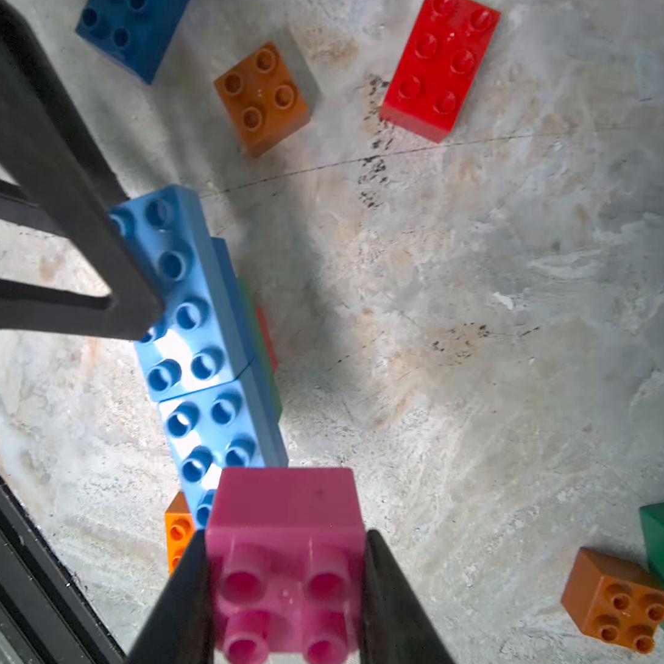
If paint floods the photo upward from the bottom, does the light blue brick at <194, 354> stay clear of it longer than the orange-brown square brick at <267, 108>? no
Considering only the light blue brick at <194, 354> and the pink brick at <284, 534>, is the light blue brick at <194, 354> in the foreground or the background? the background
A card covers exactly one half of the image, left or right. Which half must it be if the light blue brick at <194, 354> is showing? right
Would tapping the light blue brick at <194, 354> from the left move it closer to the middle of the image? yes
